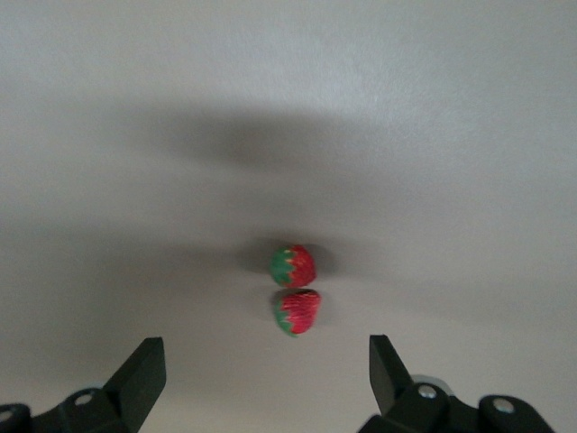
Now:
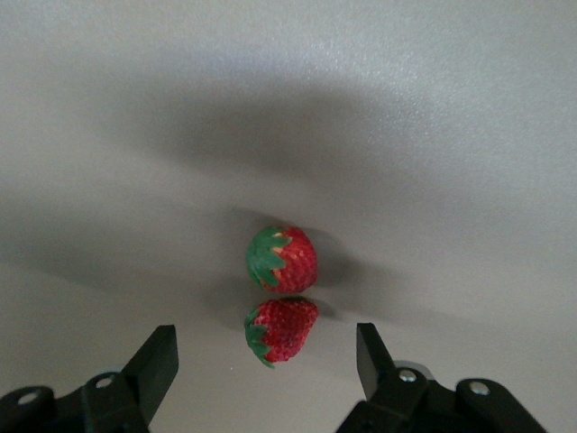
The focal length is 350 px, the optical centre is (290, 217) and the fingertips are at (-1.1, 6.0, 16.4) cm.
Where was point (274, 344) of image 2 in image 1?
[294, 322]
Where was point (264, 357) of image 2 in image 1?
[289, 332]
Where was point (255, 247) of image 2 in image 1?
[273, 260]
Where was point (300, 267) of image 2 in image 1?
[305, 269]
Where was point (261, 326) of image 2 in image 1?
[284, 311]
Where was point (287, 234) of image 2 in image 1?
[293, 250]
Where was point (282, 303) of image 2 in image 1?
[296, 295]
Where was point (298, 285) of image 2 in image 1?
[305, 280]
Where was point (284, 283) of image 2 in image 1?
[296, 280]
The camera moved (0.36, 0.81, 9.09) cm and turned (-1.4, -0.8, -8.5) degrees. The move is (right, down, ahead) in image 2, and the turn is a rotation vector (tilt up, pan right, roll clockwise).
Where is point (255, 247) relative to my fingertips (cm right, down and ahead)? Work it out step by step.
In image 1: (273, 260)
Lens distortion: small
Without the rotation = (273, 260) rotated by (1.4, 0.8, 8.5) degrees = (272, 249)
Parallax in x = 272 − 255 = 17 px
Pixels from centre = 272 − 290 = -18 px
Depth = (focal length × move right − pixels from centre × move ahead) / parallax = (350 × 0.36 − (-18) × 9.09) / 17 = (126 − (-163.62)) / 17 = 289.62 / 17 = 17.0 cm
Right of the camera = (x − centre x) × depth / focal length = (255 − 290) × 17.0 / 350 = -1.7 cm
Down from the camera = (y − centre y) × depth / focal length = (247 − 217) × 17.0 / 350 = 1.5 cm
Offset = (right, down, depth) − fingertips = (-1.7, 1.5, 17.0) − (-1.1, 6.0, 16.4) = (-0.6, -4.5, 0.6) cm
Between the fingers? no
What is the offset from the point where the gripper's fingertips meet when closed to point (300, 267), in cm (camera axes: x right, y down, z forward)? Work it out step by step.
In image 1: (305, 269)
Lens distortion: small
Without the rotation = (305, 269) rotated by (1.4, 0.8, 8.5) degrees = (303, 262)
Parallax in y = 262 − 267 = -5 px, too small to triangulate
Depth ≈ 16.1 cm
Right of the camera = (x − centre x) × depth / focal length = (300 − 290) × 16.1 / 350 = 0.5 cm
Down from the camera = (y − centre y) × depth / focal length = (267 − 217) × 16.1 / 350 = 2.3 cm
Offset = (right, down, depth) − fingertips = (0.5, 2.3, 16.1) − (-1.1, 6.0, 16.4) = (1.6, -3.7, -0.3) cm
Between the fingers? no
